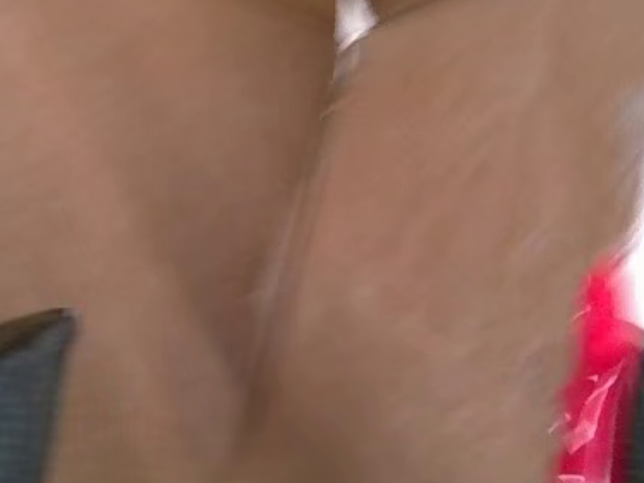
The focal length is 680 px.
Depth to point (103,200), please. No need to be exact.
Roughly 12cm
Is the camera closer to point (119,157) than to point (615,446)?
No
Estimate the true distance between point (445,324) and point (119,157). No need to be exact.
Roughly 7cm
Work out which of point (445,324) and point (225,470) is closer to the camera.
Point (445,324)
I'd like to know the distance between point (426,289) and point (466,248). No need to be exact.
Roughly 1cm
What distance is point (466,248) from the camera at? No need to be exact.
Roughly 11cm
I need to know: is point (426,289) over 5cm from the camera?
Yes
